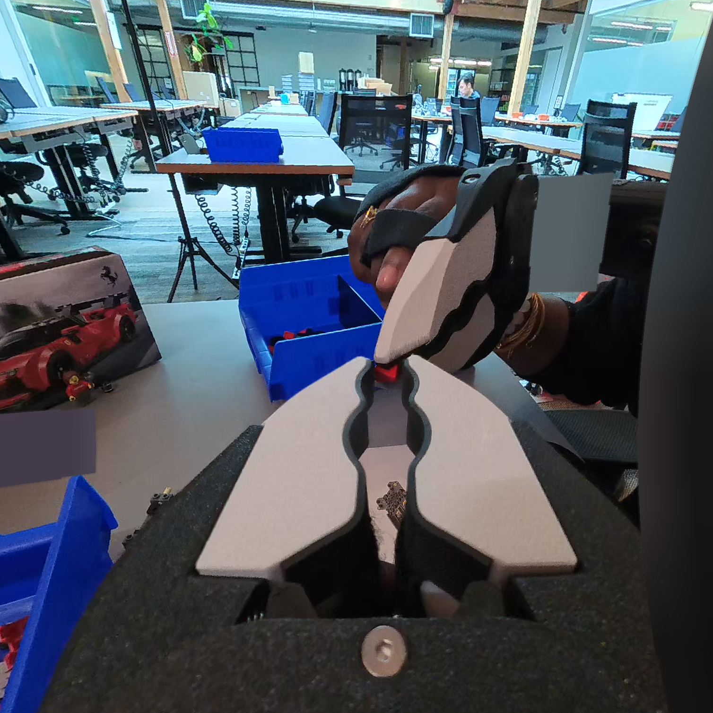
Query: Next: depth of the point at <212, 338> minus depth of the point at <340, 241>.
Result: -2616 mm
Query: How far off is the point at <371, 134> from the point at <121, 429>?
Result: 2511 mm
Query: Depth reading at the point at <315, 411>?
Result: 100 mm
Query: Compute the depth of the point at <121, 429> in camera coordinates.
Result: 429 mm
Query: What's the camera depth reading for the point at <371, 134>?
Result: 2465 mm
